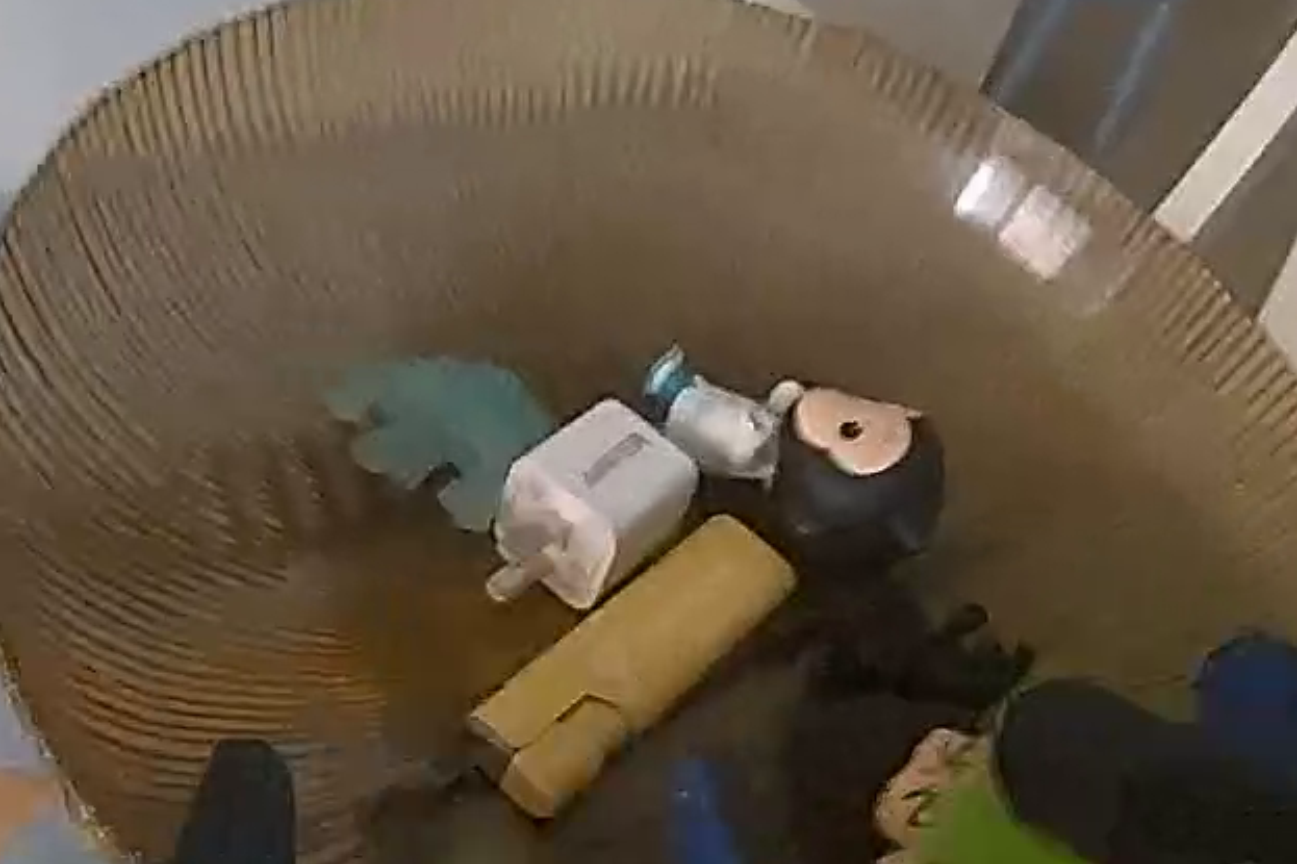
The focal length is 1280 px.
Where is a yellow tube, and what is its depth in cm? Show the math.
Position in the image: (633, 661)
Edge pixels: (588, 614), (676, 712)
Apparent size = sqrt((676 - 588)^2 + (712 - 614)^2) = 132 px
True size ≈ 2.5 cm
Depth = focal length * true size / apparent size = 1280 * 2.5 / 132 = 24.2 cm
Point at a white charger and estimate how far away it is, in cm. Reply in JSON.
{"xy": [592, 494], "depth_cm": 24.2}
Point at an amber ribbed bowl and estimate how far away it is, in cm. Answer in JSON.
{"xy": [280, 225], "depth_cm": 25.8}
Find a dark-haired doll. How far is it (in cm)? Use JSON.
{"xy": [852, 461], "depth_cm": 24.9}
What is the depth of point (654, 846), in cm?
21.9
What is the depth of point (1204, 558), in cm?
24.1
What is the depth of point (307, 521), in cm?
25.2
